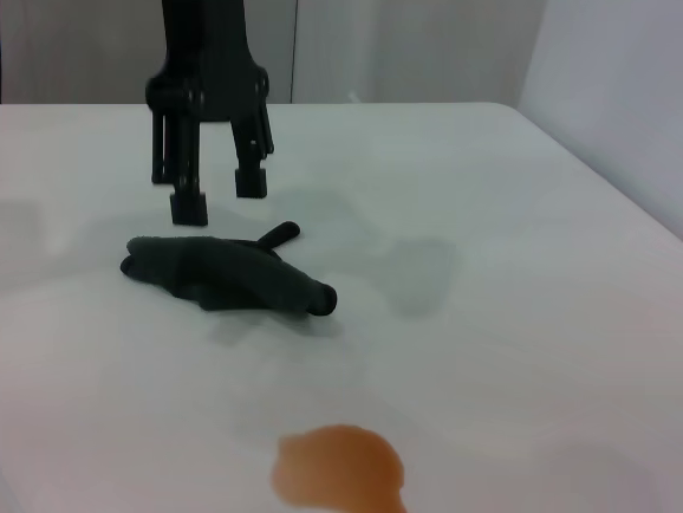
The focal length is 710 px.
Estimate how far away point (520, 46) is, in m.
0.825
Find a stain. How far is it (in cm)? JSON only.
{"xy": [340, 468], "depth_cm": 35.6}
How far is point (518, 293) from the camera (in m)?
0.503
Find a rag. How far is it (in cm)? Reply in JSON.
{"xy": [227, 277], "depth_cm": 44.1}
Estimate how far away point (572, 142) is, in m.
0.736
